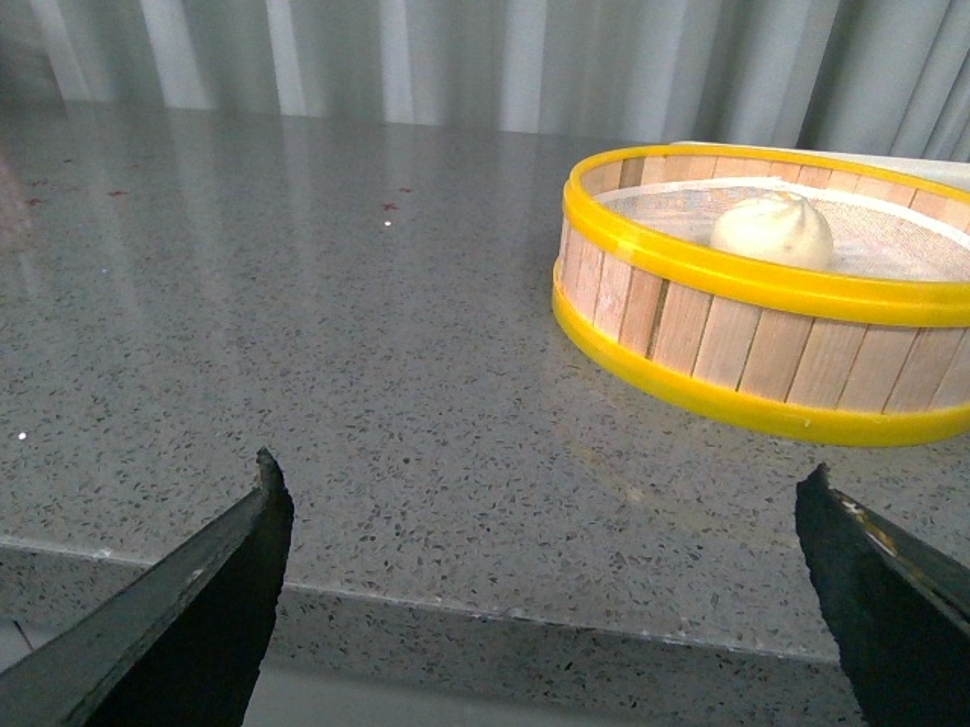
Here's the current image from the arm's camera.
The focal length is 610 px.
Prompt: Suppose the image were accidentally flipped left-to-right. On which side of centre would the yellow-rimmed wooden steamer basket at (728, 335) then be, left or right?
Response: left

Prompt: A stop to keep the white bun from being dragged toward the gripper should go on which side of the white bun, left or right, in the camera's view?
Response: left

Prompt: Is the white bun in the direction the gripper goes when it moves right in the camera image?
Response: yes

